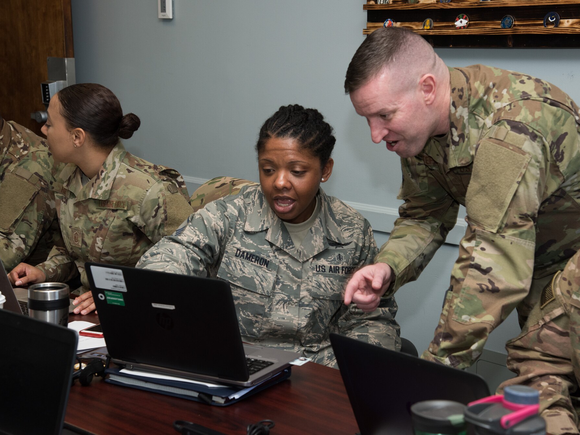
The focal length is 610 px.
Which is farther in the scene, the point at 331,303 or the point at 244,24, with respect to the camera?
the point at 244,24

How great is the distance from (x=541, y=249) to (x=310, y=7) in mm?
1706

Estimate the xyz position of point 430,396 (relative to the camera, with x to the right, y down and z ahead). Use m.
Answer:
(0.20, 0.25, 0.85)

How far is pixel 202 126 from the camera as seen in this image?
333 centimetres

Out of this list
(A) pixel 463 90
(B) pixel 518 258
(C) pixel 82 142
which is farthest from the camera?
(C) pixel 82 142

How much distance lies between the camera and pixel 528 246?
1233 mm

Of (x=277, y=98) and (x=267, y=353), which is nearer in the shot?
(x=267, y=353)

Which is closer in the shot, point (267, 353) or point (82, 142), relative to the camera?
point (267, 353)

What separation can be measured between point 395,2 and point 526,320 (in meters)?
1.40

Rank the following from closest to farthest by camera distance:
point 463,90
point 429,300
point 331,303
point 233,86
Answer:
point 463,90
point 331,303
point 429,300
point 233,86

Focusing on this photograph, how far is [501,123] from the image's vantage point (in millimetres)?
1286

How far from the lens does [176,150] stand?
3482mm

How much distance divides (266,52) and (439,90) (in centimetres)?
169

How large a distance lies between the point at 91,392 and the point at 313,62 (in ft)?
6.42

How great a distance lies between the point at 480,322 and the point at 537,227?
429mm

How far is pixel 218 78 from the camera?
3.21 meters

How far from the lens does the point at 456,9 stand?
7.53 feet

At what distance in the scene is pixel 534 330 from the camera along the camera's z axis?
129 centimetres

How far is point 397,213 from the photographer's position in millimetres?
2675

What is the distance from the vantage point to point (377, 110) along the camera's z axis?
1.42 meters

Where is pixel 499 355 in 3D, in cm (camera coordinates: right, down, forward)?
(85, 56, 248)

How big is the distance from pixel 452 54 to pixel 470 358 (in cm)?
153

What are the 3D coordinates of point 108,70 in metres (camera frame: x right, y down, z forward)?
(-1.10, -0.89, 3.73)
